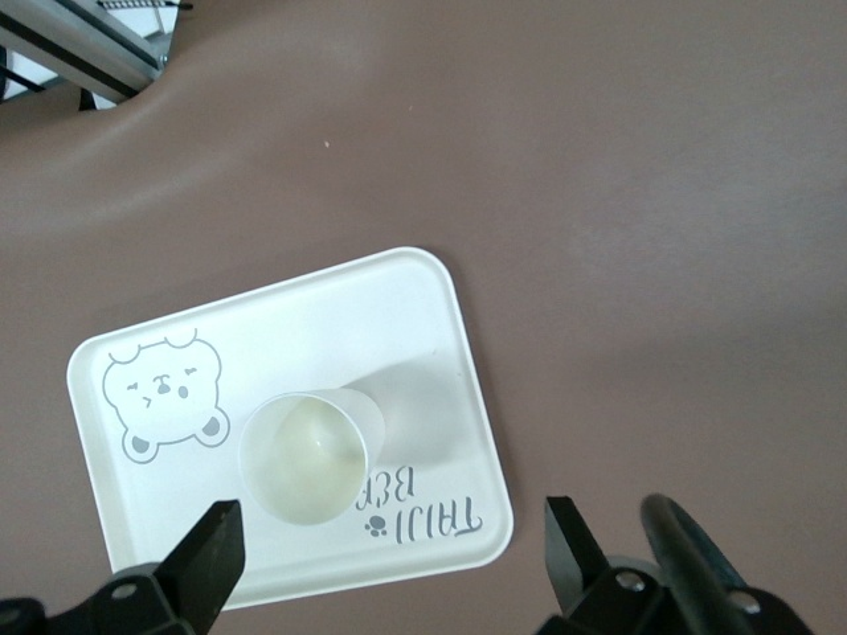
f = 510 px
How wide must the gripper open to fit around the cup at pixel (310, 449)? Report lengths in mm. 81 millimeters
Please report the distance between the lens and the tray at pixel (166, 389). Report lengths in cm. 38.8 centimeters
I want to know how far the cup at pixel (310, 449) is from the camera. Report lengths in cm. 37.0 centimeters
